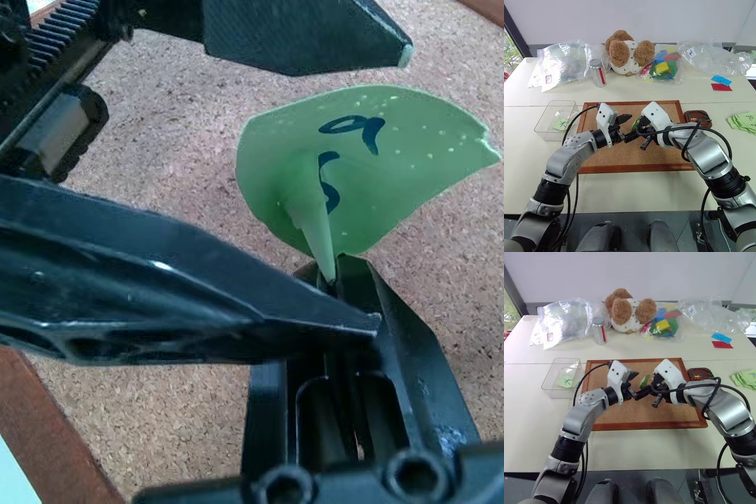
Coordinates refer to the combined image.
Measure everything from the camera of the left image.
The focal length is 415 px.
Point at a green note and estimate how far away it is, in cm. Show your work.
Location: (364, 157)
Endpoints: (262, 221), (434, 97)
Size in the image = √((434 − 262)² + (221 − 97)²) = 212 px
Real size ≈ 4.9 cm
Depth = focal length × real size ÷ size in the image = 415 × 4.9 ÷ 212 = 9.6 cm
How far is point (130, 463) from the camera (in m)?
0.137
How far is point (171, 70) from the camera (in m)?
0.207
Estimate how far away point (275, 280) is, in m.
0.067
